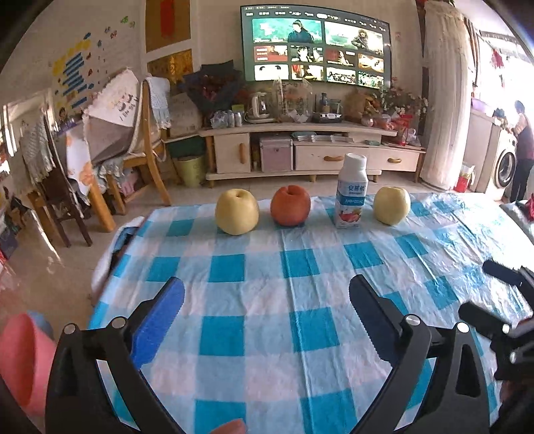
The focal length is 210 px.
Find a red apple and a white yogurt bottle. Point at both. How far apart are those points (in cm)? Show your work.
Red apple: at (290, 205), depth: about 35.4 cm
White yogurt bottle: at (350, 192), depth: about 32.6 cm
Gap in the image plane: about 10.3 cm
Depth gap = 35.4 - 32.6 = 2.8 cm
Distance = sqrt(gap in the image plane^2 + depth gap^2) = sqrt(10.3^2 + 2.8^2) = 10.7 cm
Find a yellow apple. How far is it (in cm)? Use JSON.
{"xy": [237, 211], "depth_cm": 33.4}
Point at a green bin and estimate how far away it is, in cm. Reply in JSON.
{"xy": [190, 170], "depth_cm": 144.0}
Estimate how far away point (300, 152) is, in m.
1.334
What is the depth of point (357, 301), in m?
0.097
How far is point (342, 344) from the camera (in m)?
0.198
